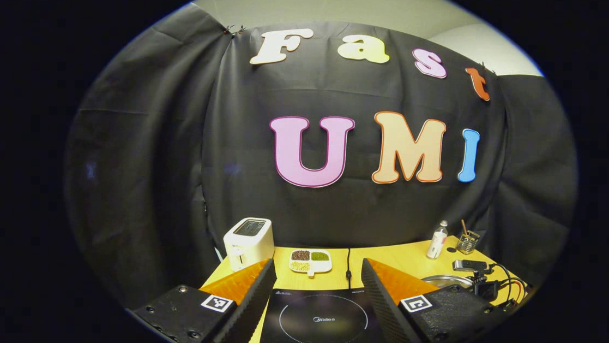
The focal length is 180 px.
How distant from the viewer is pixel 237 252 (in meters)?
0.44

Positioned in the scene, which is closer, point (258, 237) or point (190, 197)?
point (258, 237)

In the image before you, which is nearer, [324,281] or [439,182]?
[324,281]

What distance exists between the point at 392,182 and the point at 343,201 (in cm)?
21.7

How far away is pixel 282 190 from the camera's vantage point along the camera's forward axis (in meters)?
0.67

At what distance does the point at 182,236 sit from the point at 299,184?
56.7cm

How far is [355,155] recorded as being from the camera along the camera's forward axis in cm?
63.2

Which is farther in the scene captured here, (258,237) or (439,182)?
(439,182)

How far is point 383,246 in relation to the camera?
2.227ft

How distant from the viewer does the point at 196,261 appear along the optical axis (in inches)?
23.76

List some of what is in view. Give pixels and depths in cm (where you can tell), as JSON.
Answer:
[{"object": "glass jar", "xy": [467, 241]}, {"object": "white toaster", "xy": [249, 242], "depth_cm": 44.9}, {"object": "power cord", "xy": [348, 272]}, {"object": "cooktop", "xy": [324, 327]}, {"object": "small bottle", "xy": [437, 240], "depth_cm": 50.2}]

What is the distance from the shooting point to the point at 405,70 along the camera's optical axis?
1.827ft

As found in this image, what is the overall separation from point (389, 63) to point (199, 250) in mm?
1305

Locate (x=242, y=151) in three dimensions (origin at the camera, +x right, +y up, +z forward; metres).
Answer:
(-0.251, 0.094, 0.669)

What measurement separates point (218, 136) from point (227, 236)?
0.45 meters

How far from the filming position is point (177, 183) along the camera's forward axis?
0.56 m

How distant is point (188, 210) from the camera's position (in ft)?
2.01

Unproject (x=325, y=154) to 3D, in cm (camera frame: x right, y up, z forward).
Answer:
(7.9, 7.1, 64.4)
